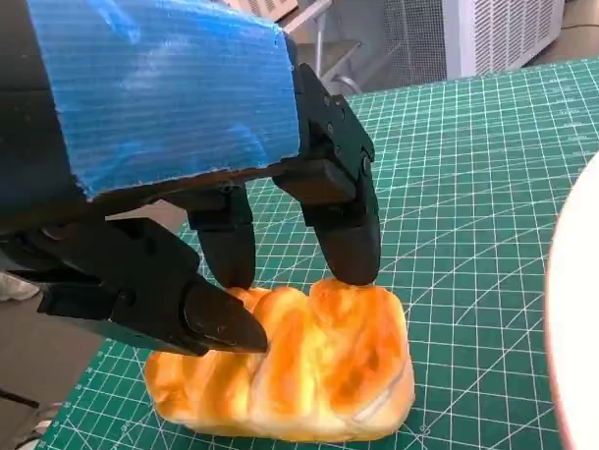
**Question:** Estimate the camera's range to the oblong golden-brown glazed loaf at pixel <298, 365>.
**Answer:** 13 cm.

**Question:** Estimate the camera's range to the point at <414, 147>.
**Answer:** 28 cm.

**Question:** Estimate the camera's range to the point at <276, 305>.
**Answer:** 15 cm.

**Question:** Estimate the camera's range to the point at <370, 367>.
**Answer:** 13 cm.

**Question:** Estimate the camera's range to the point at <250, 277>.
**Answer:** 18 cm.

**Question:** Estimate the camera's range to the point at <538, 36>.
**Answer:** 151 cm.

